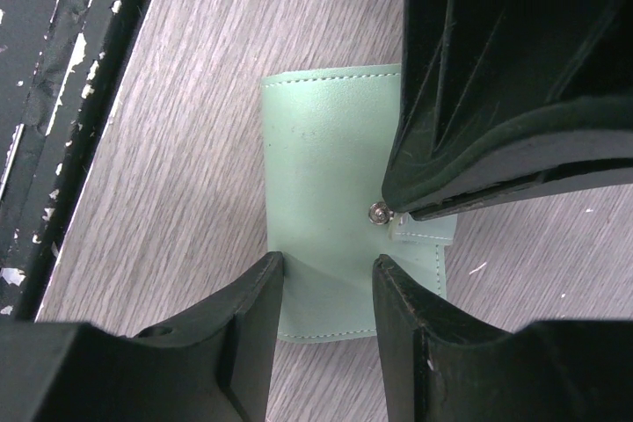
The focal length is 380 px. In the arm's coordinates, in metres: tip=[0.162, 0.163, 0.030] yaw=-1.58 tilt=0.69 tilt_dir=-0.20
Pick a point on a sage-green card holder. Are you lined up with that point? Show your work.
Sage-green card holder: pixel (331, 107)
Spot straight below the gripper: (325, 261)
Error right in the picture: about 0.003 m
Error up in the picture: about 0.059 m
Picture right, in the arm's axes = (cos(yaw), sin(yaw)) = (cos(-1.58), sin(-1.58)) = (-0.009, -1.000)
Picture up, in the arm's axes = (-sin(yaw), cos(yaw)) = (1.000, -0.009)
Move = error right * picture right + error up * picture up = 0.003 * (-0.009, -1.000) + 0.059 * (1.000, -0.009) = (0.059, -0.004) m
New position = tip + move = (0.162, 0.163) + (0.059, -0.004) = (0.221, 0.159) m
Distance to move = sqrt(0.059^2 + (-0.004)^2) = 0.059 m
Lined up (within 0.02 m)? 0.059 >= 0.02, so no
